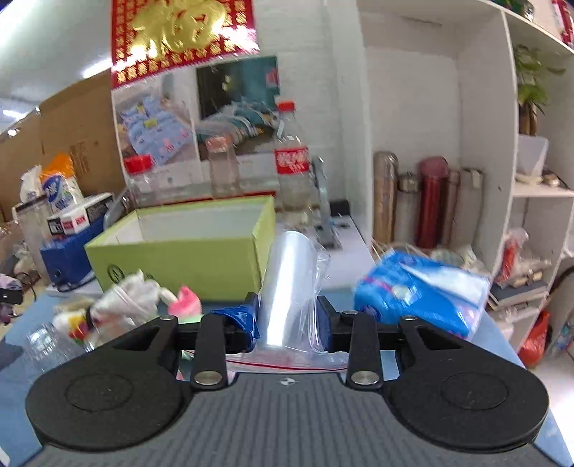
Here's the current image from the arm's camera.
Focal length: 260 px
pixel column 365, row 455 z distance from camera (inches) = 1.3
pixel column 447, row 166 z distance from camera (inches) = 20.8
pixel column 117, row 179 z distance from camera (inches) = 22.5
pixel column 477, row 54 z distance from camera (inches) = 14.9
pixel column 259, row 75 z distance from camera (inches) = 19.4
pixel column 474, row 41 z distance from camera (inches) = 14.6
